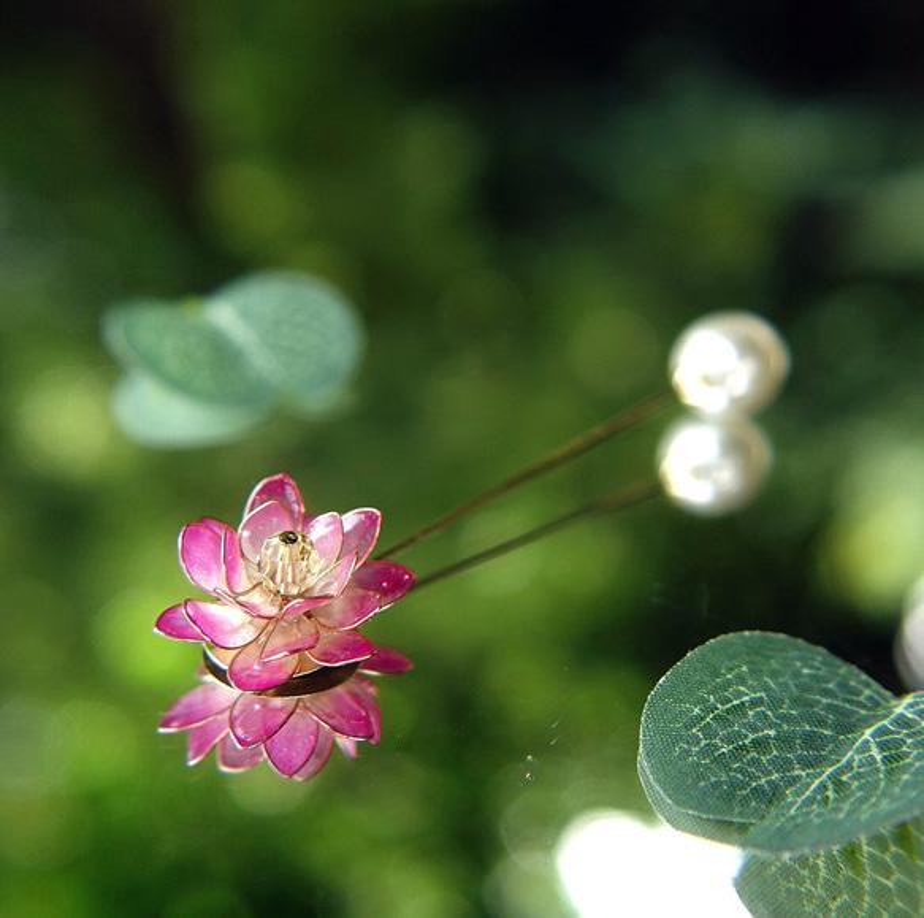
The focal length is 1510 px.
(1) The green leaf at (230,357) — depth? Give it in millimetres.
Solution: 148
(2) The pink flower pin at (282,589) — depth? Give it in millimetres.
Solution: 107
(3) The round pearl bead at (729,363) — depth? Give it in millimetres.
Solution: 147
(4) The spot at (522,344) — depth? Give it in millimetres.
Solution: 199
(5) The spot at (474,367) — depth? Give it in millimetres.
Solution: 194
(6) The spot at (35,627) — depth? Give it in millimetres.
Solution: 162
